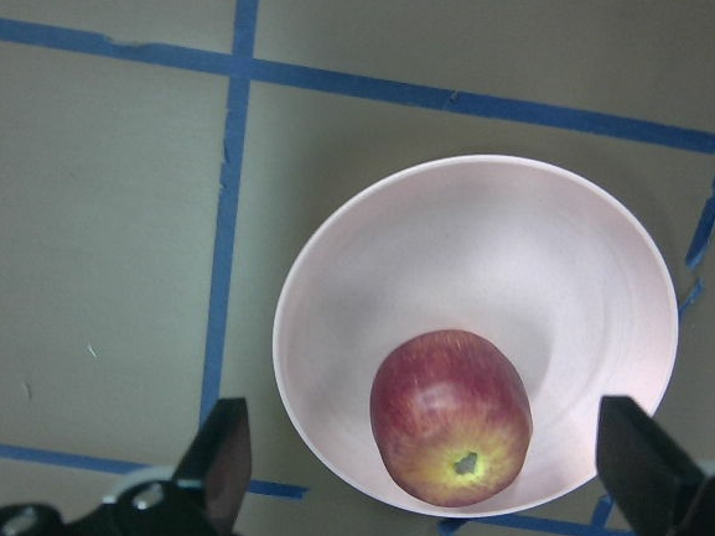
<question>distance camera pixel (136, 92)
Roughly is fine.</question>
<answer>28 cm</answer>
<question>If I'm looking through this camera, how far away is pixel (488, 260)? Roughly is fine.</question>
<answer>29 cm</answer>
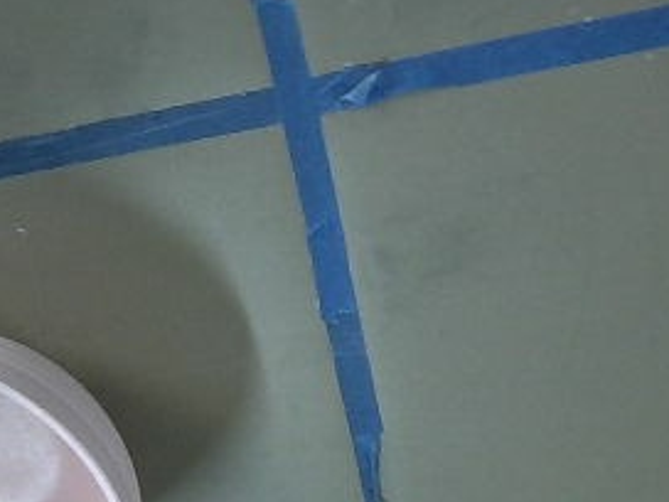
<question>distance camera pixel (1, 210)
Roughly is fine.</question>
<answer>32 cm</answer>
<question>If I'm looking through this camera, how far away is pixel (517, 171)? Roughly is fine.</question>
<answer>30 cm</answer>
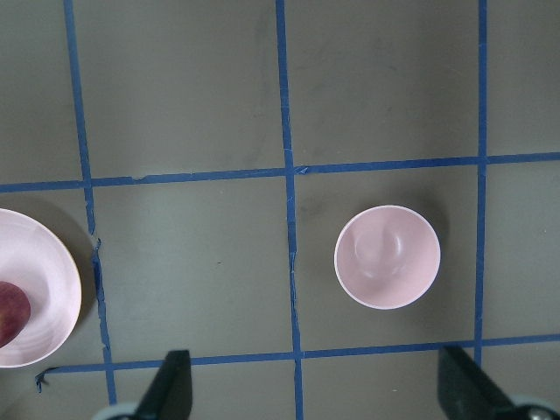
<question>distance camera pixel (527, 144)
Roughly is fine.</question>
<answer>49 cm</answer>
<question>If I'm looking through this camera, how far away is pixel (532, 136)? Roughly is fine.</question>
<answer>49 cm</answer>
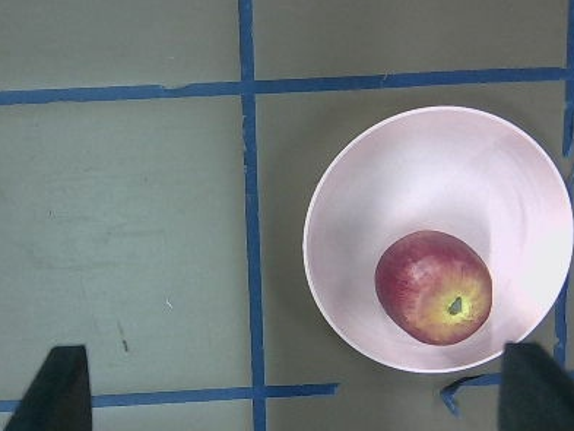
<question>distance camera pixel (339, 135)
Roughly is fine.</question>
<answer>51 cm</answer>
<question>If I'm looking through this camera, how far away is pixel (51, 377)? Roughly is fine.</question>
<answer>13 cm</answer>
